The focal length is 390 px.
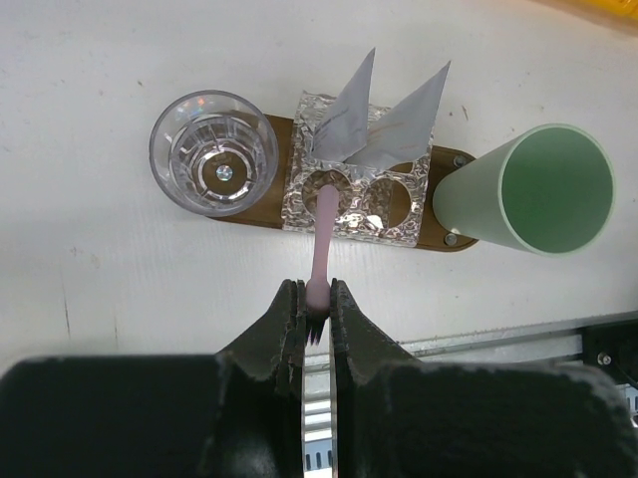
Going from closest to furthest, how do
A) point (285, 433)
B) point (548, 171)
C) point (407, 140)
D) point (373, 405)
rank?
point (373, 405) < point (285, 433) < point (407, 140) < point (548, 171)

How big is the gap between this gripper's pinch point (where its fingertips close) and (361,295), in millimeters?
251

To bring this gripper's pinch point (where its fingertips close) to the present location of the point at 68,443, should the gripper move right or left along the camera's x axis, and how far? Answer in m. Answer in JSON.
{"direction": "left", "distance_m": 0.019}

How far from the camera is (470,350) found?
16.47 inches

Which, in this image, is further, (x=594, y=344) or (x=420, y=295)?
(x=594, y=344)

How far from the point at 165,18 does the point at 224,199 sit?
7.13 inches

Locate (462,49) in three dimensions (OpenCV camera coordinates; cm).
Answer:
(14.8, -20.1, 40.2)

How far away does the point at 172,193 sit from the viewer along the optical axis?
25.6 cm

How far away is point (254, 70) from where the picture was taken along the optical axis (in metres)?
0.37

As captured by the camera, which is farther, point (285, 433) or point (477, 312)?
point (477, 312)

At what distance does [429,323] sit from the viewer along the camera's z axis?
40.7 centimetres

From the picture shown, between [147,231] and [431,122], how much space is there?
27.6 centimetres

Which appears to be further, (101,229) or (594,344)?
(594,344)

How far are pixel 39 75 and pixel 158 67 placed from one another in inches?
4.01

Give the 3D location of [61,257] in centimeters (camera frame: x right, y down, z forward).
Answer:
(-23.4, 1.3, 35.1)

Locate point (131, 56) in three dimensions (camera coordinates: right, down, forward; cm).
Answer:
(-17.3, -17.1, 35.4)

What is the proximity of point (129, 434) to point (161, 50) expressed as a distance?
0.40 m

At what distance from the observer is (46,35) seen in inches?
13.52

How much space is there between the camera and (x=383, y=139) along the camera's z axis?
0.24 metres

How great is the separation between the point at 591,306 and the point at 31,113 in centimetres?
60.1

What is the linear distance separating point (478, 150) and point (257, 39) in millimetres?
250

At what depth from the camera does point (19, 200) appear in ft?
1.13

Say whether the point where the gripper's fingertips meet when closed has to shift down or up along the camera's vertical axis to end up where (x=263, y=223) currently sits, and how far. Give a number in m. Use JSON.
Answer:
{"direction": "up", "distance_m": 0.035}

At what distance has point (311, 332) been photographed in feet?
0.47

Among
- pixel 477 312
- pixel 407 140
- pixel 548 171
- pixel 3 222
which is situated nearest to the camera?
pixel 407 140

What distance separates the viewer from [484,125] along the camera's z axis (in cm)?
40.9

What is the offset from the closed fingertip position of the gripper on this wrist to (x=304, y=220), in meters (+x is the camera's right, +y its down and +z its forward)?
(-0.011, -0.034, 0.132)
